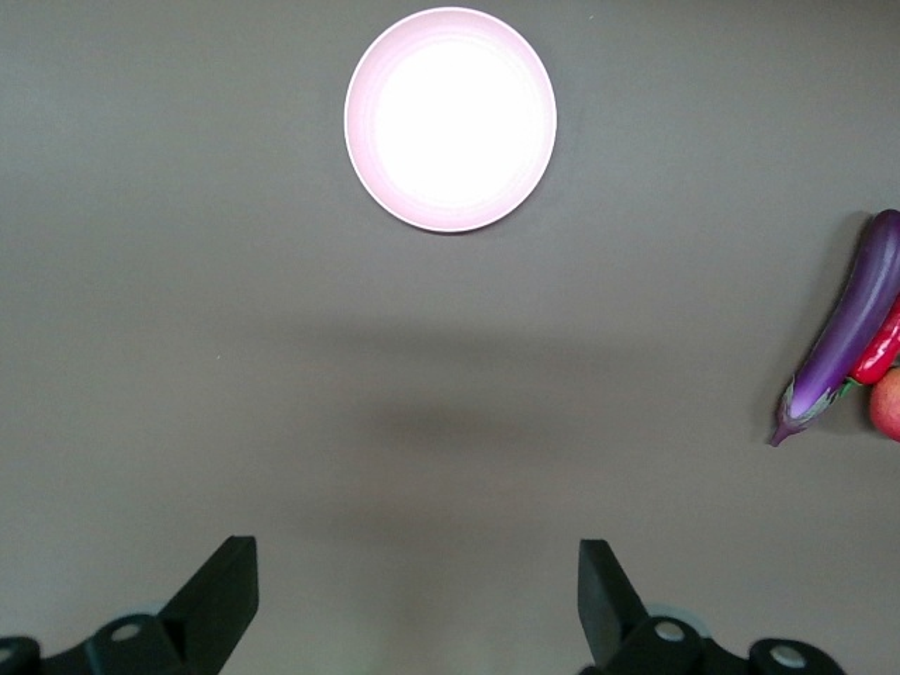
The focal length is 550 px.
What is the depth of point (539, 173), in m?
0.515
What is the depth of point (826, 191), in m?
0.526
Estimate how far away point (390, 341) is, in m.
0.575
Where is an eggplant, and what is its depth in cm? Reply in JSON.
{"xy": [873, 284], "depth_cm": 51.3}
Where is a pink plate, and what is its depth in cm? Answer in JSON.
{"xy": [452, 106], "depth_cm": 51.9}
